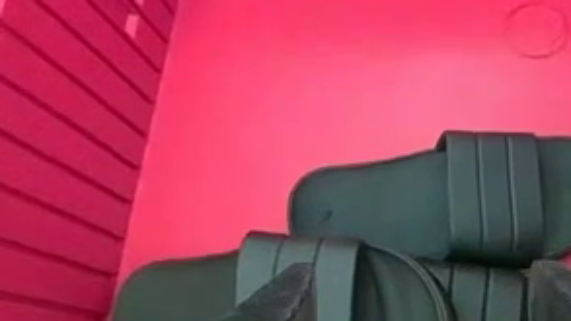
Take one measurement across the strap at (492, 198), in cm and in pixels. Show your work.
True span ≈ 6.3 cm
Opposite edges: (449, 202), (540, 194)
Span in pixels = √((540 − 449)² + (202 − 194)²) = 91 px
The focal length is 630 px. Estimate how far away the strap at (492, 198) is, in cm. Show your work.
Distance = focal length × true span / span in pixels = 630 × 6.3 / 91 = 43.6 cm
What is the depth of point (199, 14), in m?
0.595
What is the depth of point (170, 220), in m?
0.528
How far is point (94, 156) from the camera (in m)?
0.481
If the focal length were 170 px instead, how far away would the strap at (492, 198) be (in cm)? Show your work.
Distance = focal length × true span / span in pixels = 170 × 6.3 / 91 = 11.8 cm
